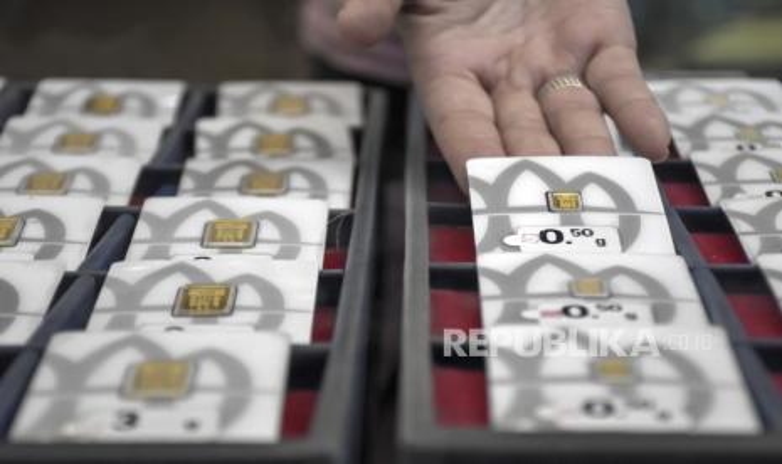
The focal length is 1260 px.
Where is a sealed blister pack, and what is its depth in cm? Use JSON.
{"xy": [155, 390], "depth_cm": 39.3}
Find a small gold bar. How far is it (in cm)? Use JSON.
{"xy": [160, 380], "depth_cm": 39.6}
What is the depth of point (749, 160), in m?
0.523
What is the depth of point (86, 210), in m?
0.503
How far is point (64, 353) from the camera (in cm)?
40.8
